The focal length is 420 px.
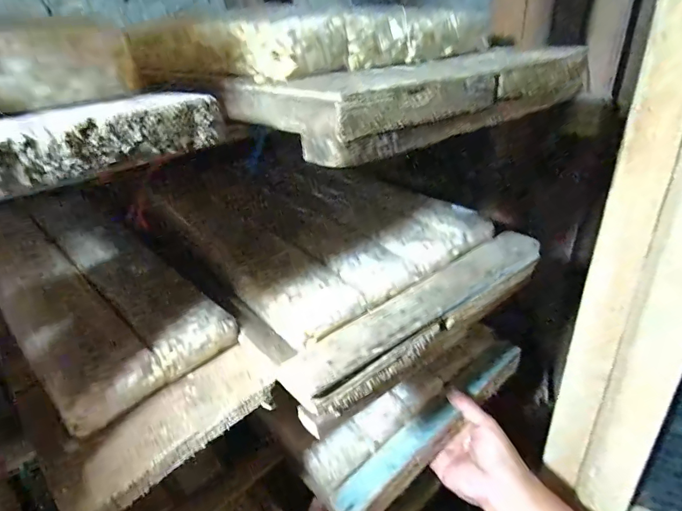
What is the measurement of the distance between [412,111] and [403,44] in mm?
121

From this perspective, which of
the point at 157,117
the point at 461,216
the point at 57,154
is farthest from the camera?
the point at 461,216

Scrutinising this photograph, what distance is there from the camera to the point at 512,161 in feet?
1.775

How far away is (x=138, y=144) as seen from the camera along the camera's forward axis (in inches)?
7.10

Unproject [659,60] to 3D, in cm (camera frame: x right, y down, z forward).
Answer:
(24.1, -14.8, 32.7)

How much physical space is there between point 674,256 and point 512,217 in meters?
0.172

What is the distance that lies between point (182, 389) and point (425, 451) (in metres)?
0.289

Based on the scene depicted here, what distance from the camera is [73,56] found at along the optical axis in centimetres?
19.1

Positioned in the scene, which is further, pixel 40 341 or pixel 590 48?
pixel 590 48

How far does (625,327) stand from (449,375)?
20.1cm

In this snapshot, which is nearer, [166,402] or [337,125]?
[337,125]

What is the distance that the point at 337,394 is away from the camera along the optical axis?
0.298 metres

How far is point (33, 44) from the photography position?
18.2 centimetres

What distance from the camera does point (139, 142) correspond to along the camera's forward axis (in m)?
0.180

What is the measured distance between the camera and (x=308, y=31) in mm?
264

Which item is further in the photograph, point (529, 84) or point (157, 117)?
point (529, 84)

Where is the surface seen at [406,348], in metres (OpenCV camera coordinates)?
(0.051, 0.074, 0.336)

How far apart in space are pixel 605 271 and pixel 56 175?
447 mm

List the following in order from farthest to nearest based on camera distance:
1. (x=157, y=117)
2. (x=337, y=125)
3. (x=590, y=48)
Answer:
(x=590, y=48), (x=337, y=125), (x=157, y=117)

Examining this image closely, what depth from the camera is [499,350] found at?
57.8 cm

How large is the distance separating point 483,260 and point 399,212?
104 millimetres

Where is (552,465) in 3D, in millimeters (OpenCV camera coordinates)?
(260, 260, 529)

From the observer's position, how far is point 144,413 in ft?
0.969
